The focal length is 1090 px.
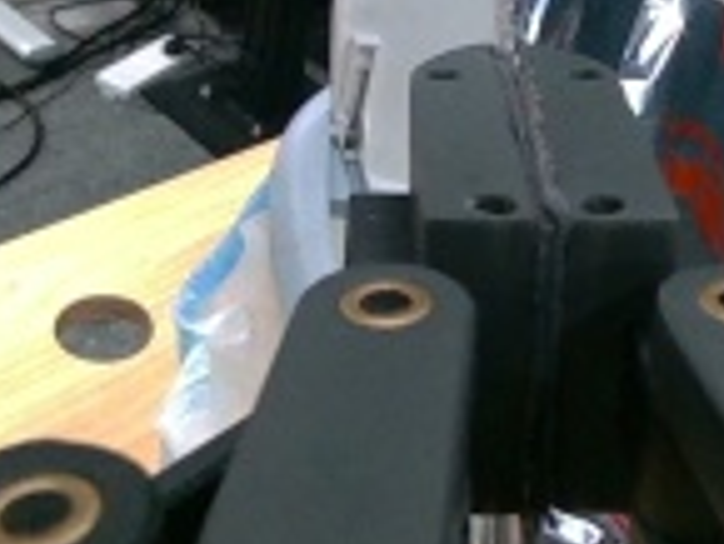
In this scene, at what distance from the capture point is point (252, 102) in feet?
6.258

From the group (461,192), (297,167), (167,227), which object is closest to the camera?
(461,192)

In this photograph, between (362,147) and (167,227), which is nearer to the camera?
(362,147)

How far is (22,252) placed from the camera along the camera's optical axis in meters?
0.607

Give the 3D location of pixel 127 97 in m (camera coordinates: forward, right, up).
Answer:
(1.890, -0.405, 0.307)

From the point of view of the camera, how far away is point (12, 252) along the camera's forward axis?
0.606 metres

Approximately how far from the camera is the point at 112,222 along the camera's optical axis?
2.099 feet

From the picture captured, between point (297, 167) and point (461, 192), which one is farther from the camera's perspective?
point (297, 167)

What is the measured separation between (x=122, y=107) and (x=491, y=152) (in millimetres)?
1838

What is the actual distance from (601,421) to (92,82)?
1914mm

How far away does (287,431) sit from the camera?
0.219ft

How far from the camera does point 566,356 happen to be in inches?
3.50

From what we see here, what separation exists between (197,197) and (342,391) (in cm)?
61.3

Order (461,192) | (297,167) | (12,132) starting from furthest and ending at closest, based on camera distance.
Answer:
1. (12,132)
2. (297,167)
3. (461,192)

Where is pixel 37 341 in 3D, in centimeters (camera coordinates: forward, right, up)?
(55.9, -16.1, -3.3)

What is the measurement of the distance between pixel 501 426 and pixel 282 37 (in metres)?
1.778

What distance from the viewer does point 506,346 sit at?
89 mm

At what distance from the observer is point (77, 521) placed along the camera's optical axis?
0.063 metres

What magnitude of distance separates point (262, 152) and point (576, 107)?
24.59 inches

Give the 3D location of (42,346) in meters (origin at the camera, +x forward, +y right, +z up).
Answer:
(0.557, -0.158, -0.036)

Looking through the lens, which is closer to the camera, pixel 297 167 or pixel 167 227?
pixel 297 167

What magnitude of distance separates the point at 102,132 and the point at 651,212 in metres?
1.795

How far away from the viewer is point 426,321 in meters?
0.077
